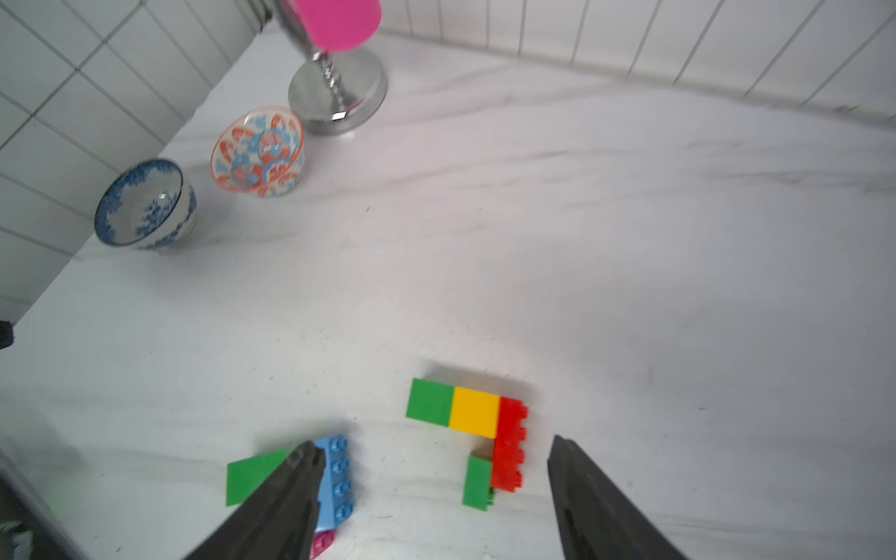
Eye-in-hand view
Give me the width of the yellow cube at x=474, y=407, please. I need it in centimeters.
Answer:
Best guess: 3.8 centimeters.
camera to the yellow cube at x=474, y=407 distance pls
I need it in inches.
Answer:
Somewhere near 10.4 inches.
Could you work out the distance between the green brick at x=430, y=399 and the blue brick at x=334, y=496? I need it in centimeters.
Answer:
Roughly 10.7 centimeters.
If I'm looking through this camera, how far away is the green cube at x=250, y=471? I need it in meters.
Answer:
0.272 meters.
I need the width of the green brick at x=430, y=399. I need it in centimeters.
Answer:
It measures about 3.7 centimeters.
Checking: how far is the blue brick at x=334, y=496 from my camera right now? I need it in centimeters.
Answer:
The blue brick at x=334, y=496 sits about 25.9 centimeters away.
